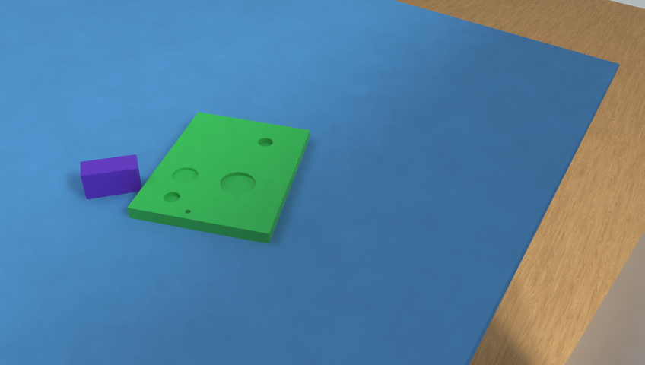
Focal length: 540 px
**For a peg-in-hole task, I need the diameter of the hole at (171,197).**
Approximately 1.8 centimetres

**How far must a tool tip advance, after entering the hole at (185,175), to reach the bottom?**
Approximately 0.4 centimetres

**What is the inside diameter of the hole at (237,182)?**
Approximately 4.0 centimetres

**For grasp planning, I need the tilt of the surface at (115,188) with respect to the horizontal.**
Approximately 90°

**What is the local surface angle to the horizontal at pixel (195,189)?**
Approximately 0°

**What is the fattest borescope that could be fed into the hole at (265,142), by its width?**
Approximately 1.9 centimetres

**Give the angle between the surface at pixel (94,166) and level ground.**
Approximately 0°

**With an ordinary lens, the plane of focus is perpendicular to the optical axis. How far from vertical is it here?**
Approximately 38°

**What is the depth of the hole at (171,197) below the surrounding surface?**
Approximately 0.6 centimetres

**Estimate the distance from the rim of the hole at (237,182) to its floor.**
Approximately 0.4 centimetres

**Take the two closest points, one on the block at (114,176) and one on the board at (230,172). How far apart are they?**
Approximately 0.6 centimetres

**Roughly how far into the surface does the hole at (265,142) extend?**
Approximately 0.8 centimetres

